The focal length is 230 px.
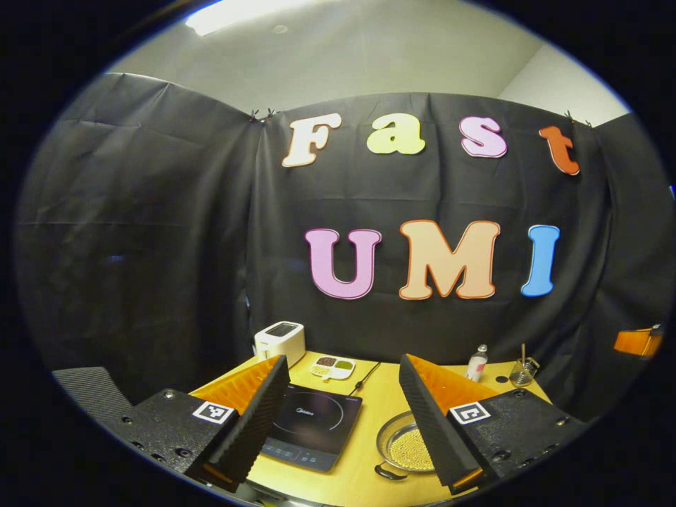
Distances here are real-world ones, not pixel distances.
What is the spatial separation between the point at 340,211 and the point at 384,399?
753mm

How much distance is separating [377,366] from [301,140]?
1.129 m

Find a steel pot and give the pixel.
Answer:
(404, 446)

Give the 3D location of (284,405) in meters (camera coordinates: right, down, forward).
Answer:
(-0.146, 0.454, 0.456)

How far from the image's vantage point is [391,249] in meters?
0.749

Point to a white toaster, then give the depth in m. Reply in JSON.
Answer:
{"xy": [279, 341], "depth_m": 0.698}

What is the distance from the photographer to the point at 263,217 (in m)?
0.978

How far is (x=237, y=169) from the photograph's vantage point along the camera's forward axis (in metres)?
0.952

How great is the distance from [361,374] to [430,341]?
286 millimetres

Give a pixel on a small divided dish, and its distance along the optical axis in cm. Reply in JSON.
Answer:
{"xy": [332, 366], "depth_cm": 74.6}

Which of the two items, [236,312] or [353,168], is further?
[236,312]

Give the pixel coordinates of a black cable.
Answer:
(362, 382)

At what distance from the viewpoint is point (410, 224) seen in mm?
716

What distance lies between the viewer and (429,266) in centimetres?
70.2

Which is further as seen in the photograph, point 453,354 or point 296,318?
point 296,318

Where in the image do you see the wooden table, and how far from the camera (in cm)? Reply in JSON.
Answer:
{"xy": [367, 415], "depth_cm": 47.1}

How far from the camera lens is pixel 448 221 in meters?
0.674

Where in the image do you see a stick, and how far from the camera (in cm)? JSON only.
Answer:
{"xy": [523, 352], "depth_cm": 51.3}

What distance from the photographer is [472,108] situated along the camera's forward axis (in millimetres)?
596

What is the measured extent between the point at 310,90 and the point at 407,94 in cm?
54.6

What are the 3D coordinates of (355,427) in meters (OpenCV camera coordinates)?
(0.042, 0.516, 0.421)

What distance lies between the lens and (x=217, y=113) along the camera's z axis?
0.767 metres

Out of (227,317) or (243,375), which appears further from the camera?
(227,317)
